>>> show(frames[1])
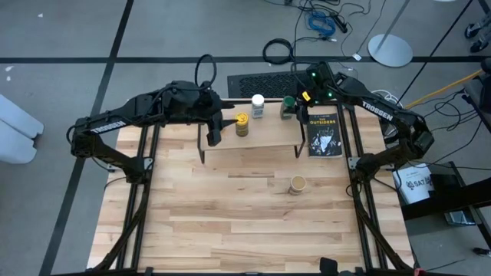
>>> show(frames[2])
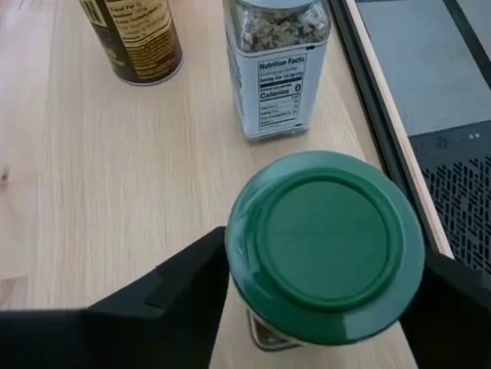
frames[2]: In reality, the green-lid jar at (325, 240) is 1.7 inches wide.
